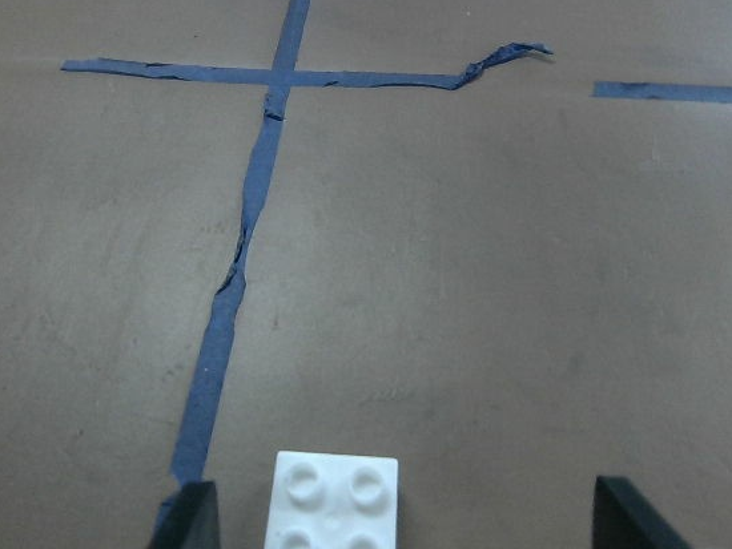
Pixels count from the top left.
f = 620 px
Prompt: What depth would a depth sensor at the camera report for pixel (189, 438)?
Response: 18.6 cm

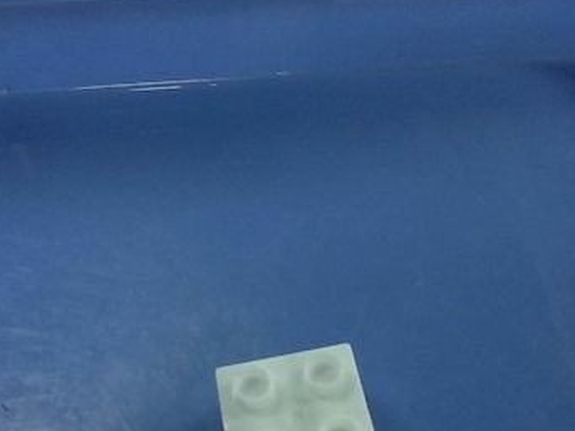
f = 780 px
Prompt: What depth would a depth sensor at the camera report for pixel (264, 275)?
Response: 21.7 cm

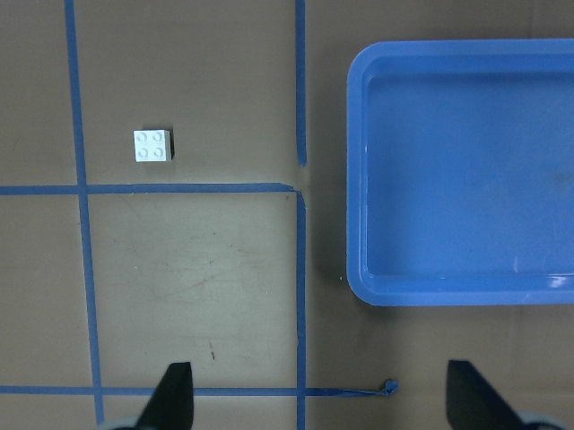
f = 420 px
Prompt: What depth would a depth sensor at the camera report for pixel (418, 103)?
Response: 43.6 cm

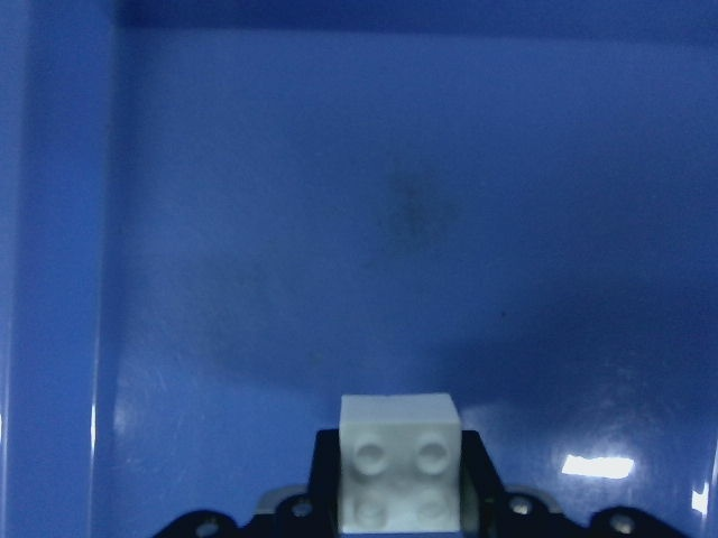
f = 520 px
Prompt: What depth would a depth sensor at the camera report for pixel (57, 120)?
Response: 17.3 cm

